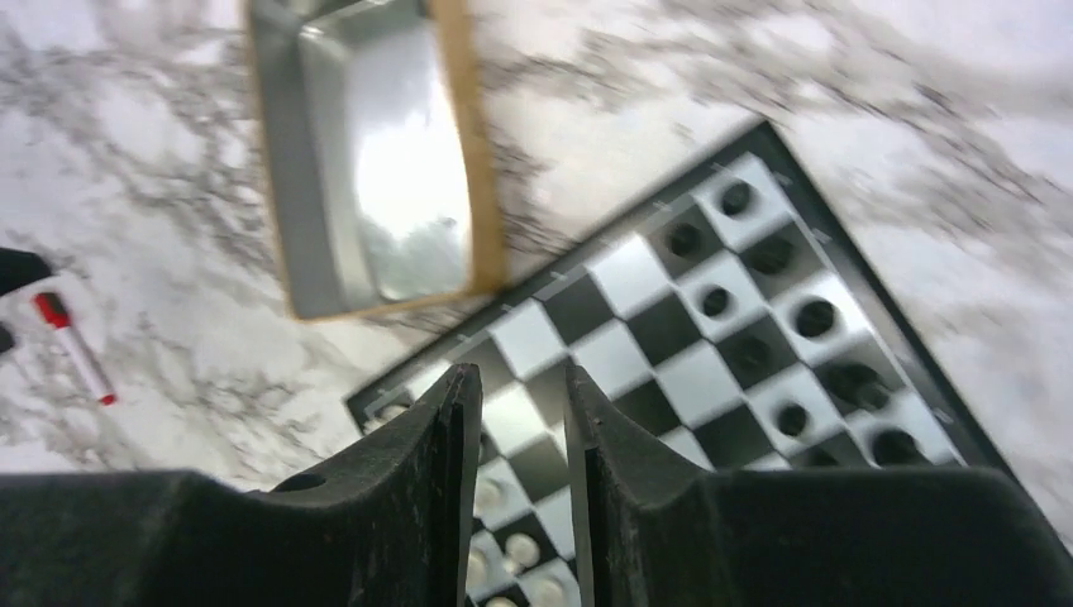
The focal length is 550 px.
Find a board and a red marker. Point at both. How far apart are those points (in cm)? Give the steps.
Board: at (724, 315), depth ~ 26.4 cm
Red marker: at (46, 300), depth ~ 42.6 cm
Offset in the image plane ~ 47.6 cm
Depth offset = 42.6 - 26.4 = 16.2 cm
Straight-line distance = sqrt(offset in the image plane**2 + depth offset**2) = sqrt(47.6**2 + 16.2**2) = 50.3 cm
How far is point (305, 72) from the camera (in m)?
0.348
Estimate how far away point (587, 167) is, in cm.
29.8
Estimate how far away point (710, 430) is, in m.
0.270
